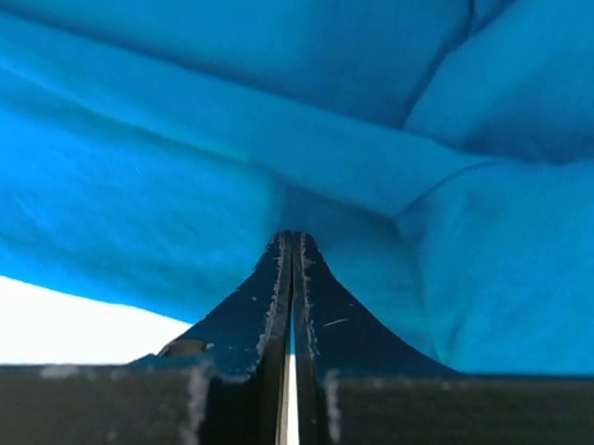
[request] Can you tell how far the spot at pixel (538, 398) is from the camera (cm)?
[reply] 3.4 cm
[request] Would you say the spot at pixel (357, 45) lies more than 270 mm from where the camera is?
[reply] no
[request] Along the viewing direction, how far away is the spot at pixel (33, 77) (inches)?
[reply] 6.4 in
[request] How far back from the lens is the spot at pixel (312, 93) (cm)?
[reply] 16.2 cm
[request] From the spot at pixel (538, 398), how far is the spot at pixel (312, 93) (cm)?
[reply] 14.0 cm
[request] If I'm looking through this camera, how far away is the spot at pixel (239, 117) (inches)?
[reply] 6.4 in
